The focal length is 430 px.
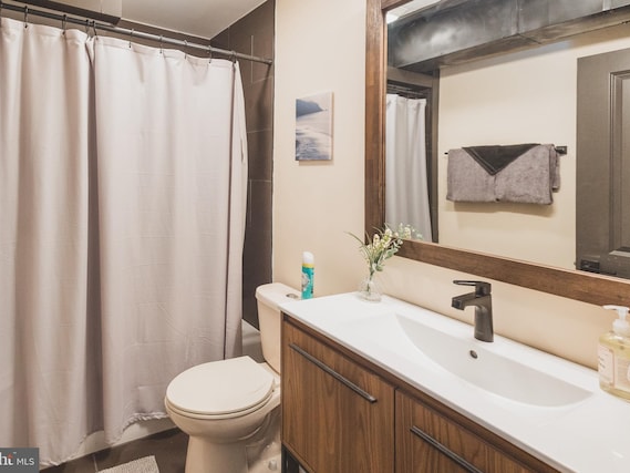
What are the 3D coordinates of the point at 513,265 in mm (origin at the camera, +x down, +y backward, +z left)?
(83, -1219, -568)

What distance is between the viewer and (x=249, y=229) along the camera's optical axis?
2.70 metres

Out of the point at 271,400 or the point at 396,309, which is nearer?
the point at 396,309

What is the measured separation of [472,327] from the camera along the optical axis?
134cm

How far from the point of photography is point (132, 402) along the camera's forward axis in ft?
7.00

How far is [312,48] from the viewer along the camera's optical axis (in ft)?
6.71

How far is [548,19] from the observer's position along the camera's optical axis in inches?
45.0

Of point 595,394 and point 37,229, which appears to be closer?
point 595,394

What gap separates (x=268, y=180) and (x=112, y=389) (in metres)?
1.33

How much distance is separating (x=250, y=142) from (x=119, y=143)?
0.88 metres

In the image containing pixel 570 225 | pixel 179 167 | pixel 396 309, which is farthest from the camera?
pixel 179 167

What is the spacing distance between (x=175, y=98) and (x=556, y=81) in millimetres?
1663

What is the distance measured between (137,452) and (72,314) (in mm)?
767

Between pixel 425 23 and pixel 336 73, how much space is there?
506 millimetres

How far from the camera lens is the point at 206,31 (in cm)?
292

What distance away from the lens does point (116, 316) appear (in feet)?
6.50

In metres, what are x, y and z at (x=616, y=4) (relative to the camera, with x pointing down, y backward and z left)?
(-0.55, -1.02, -0.72)

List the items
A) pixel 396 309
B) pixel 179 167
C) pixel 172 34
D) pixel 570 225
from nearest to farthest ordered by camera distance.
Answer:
pixel 570 225 → pixel 396 309 → pixel 179 167 → pixel 172 34

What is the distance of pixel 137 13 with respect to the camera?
8.73 ft

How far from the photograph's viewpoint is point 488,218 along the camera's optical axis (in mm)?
1321

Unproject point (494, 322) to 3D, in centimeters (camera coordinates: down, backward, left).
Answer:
(26, -130, -55)

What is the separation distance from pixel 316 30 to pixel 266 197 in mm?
944

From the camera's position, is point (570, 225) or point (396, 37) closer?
point (570, 225)
